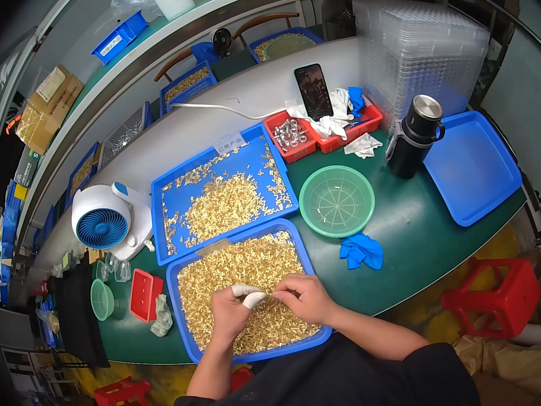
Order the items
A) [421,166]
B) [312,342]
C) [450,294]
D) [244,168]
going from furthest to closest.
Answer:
[450,294], [244,168], [421,166], [312,342]

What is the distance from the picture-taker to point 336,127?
0.491 metres

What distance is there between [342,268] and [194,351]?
0.434 m

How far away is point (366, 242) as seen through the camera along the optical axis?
0.427 metres

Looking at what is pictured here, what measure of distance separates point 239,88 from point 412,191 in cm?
51.3

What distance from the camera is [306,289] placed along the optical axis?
1.140 feet

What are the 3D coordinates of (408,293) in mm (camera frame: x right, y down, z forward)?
(301, 200, 367)

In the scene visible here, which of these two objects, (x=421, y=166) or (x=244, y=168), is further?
(x=244, y=168)

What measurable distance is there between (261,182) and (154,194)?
0.366 metres

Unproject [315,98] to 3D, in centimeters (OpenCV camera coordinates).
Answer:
(11.2, -27.1, 49.7)

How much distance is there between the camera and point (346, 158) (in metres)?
0.530

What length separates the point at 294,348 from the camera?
0.379 meters

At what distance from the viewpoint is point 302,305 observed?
0.340 meters

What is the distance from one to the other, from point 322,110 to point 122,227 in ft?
2.180

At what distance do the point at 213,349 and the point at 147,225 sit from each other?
0.440 metres

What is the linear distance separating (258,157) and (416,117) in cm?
42.0

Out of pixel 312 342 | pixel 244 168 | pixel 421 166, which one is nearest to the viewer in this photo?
pixel 312 342

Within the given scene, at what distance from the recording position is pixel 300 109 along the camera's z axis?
54.1cm

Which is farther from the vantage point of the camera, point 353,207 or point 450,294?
point 450,294

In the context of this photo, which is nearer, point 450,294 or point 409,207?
point 409,207

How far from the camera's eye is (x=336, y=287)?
440 mm

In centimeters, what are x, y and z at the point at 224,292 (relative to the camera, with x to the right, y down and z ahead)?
(-8.3, 15.7, 35.0)

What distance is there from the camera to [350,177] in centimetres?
47.2
